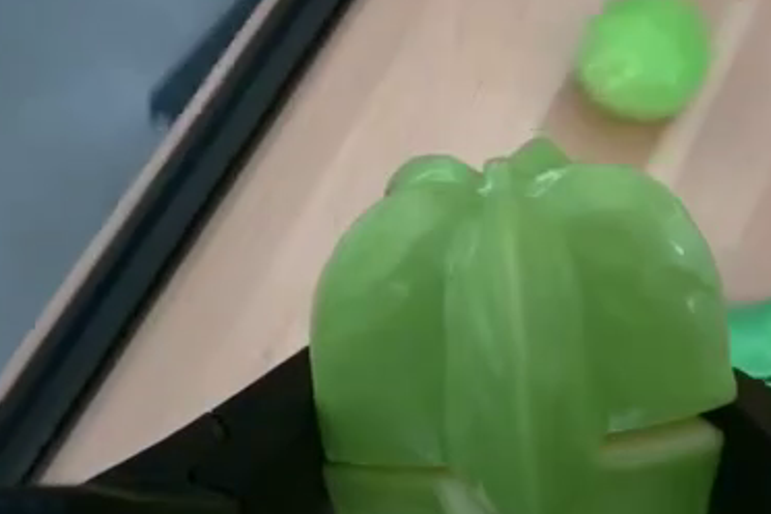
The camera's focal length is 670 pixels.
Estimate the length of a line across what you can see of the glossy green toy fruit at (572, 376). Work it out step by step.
True span ≈ 4.9 cm
Edges: (313, 376), (730, 376)
Apparent span = 730 - 313 = 417 px
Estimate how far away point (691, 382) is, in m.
0.078
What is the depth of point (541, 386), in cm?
6.7
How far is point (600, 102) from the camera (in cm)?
26.8
